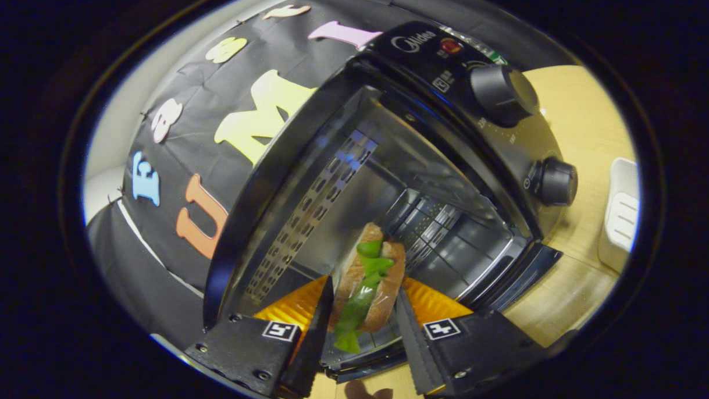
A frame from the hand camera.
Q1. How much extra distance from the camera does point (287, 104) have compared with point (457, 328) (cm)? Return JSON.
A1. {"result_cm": 44.4}

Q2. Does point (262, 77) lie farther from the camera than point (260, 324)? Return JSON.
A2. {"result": true}

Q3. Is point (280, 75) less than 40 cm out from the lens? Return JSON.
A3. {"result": false}

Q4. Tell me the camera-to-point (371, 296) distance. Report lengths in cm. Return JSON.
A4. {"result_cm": 10.3}

